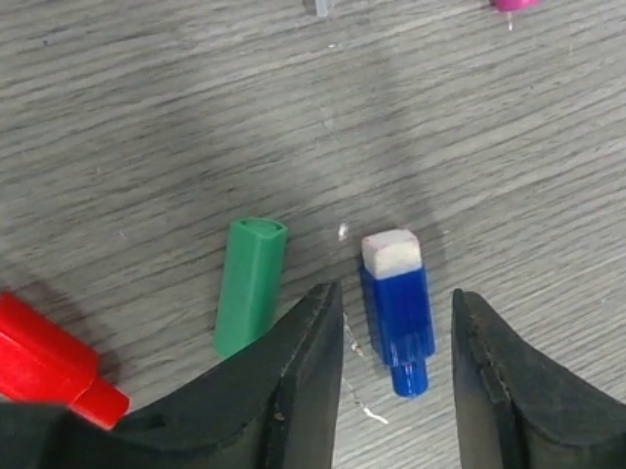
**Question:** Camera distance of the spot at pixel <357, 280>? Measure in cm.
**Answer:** 15.7 centimetres

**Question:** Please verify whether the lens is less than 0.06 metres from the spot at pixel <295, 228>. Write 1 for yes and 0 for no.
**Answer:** 0

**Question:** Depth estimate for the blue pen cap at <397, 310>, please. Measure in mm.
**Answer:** 149 millimetres

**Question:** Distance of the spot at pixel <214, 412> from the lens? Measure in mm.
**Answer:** 78 millimetres

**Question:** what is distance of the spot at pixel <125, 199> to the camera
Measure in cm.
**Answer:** 14.0 centimetres

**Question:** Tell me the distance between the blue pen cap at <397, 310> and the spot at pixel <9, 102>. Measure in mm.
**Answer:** 88 millimetres

